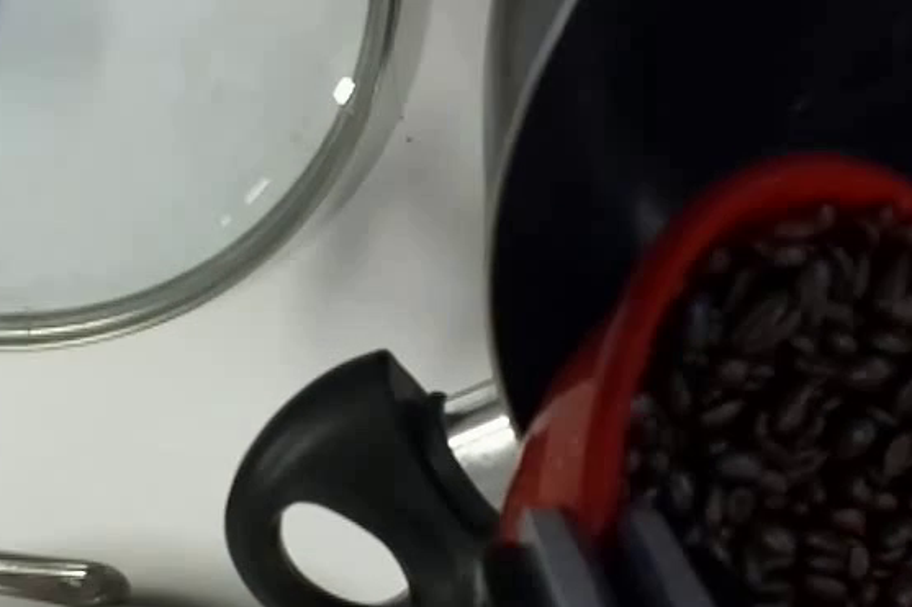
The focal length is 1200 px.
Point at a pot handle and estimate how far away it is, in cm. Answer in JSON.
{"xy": [349, 454], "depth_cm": 24.7}
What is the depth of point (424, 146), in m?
0.311
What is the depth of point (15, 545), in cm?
46.0
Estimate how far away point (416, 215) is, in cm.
32.8
